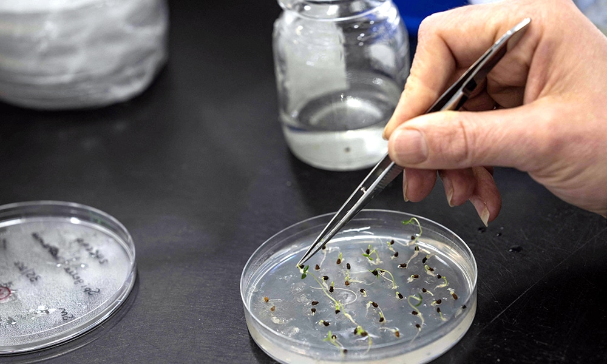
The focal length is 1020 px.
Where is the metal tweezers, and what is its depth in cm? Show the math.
Location: (388, 165)
Opposite edges: (297, 263), (527, 17)
Size in the image = sqrt((527 - 297)^2 + (263 - 17)^2) = 337 px
Physical size: about 13.0 cm
Distance = focal length * physical size / size in the image = 1020 * 13.0 / 337 = 39.3 cm
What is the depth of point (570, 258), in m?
0.420
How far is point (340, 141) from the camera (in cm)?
48.8
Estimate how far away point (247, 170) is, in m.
0.516
